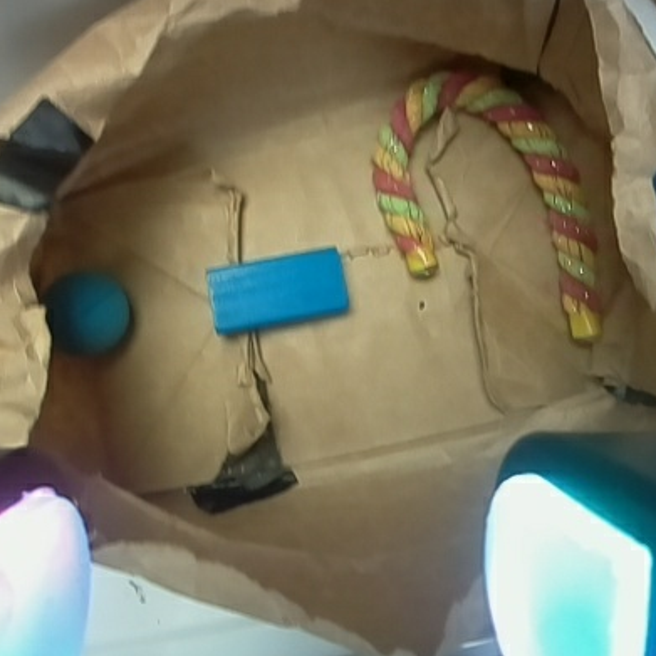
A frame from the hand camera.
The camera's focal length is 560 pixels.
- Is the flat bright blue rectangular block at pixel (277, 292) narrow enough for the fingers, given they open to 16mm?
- No
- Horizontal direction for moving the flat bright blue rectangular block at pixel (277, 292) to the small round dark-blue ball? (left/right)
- Left
